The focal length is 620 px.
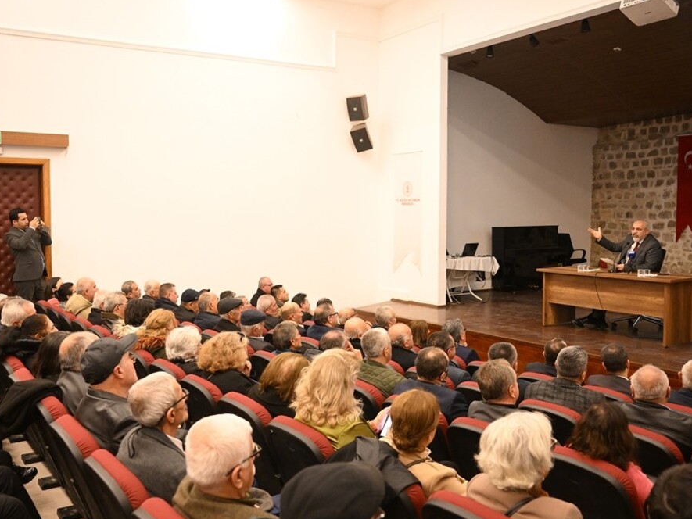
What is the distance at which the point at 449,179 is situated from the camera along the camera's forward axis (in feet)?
37.8

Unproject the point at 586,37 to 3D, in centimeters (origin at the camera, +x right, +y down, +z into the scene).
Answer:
(361, -334, 943)

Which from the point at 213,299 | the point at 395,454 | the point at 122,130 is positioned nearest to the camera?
the point at 395,454

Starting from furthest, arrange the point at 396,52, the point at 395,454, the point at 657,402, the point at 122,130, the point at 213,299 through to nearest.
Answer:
the point at 396,52
the point at 122,130
the point at 213,299
the point at 657,402
the point at 395,454

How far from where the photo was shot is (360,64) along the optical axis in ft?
34.4

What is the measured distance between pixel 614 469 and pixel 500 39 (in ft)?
24.7

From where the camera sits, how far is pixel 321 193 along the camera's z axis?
10.2 m

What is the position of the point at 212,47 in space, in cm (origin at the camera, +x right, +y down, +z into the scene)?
(-196, -311, 908)

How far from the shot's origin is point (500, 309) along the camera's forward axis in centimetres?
926

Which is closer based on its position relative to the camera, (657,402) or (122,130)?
(657,402)

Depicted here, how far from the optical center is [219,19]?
9.15 meters

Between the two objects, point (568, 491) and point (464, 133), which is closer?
point (568, 491)

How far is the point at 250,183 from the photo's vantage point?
9.51 metres

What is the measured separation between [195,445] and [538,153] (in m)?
12.4

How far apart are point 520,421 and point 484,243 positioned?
10412 mm

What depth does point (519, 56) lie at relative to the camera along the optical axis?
10.7 m

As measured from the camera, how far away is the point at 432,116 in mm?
9574

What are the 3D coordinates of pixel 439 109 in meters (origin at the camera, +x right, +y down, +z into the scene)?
(1.41, -2.26, 9.46)

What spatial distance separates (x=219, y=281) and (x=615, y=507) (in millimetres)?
7614

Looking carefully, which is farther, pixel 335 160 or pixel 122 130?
pixel 335 160

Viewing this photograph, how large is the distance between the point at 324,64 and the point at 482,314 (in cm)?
472

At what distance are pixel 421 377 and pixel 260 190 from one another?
665cm

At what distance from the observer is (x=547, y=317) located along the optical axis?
7.81 meters
